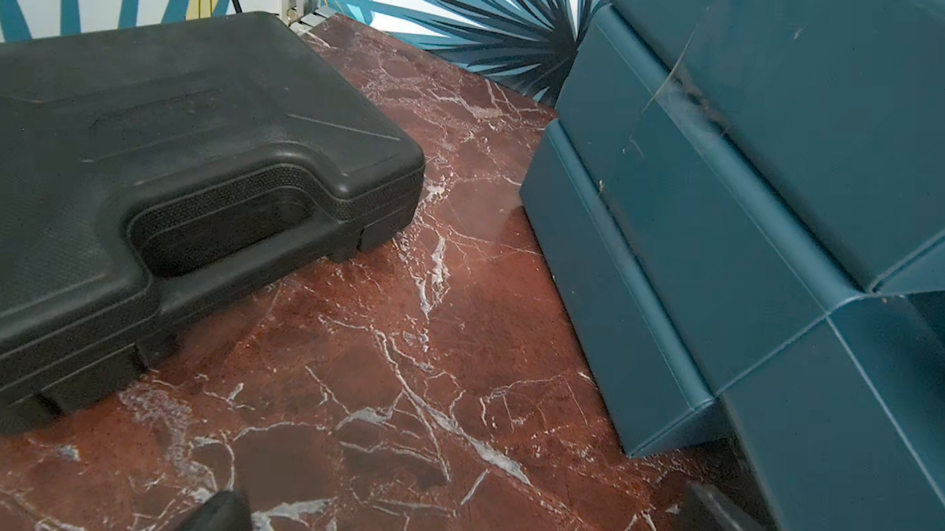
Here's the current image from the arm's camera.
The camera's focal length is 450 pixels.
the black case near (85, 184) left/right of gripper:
Left.
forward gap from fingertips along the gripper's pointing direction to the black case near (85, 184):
0.130 m.
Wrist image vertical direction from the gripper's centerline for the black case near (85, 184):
Up.
